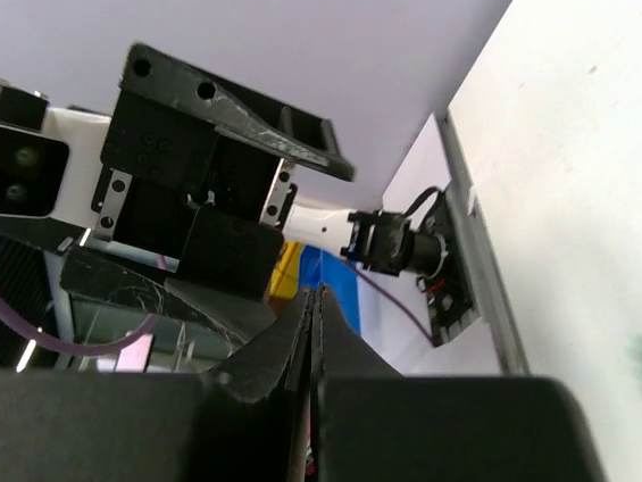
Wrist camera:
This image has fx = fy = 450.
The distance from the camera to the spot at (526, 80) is 55.3 cm.
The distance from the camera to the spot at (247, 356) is 8.6 cm.
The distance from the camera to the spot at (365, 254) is 58.3 cm.
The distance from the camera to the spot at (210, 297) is 21.0 cm.
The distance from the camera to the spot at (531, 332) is 44.5 cm.
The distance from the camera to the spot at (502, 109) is 59.0 cm.
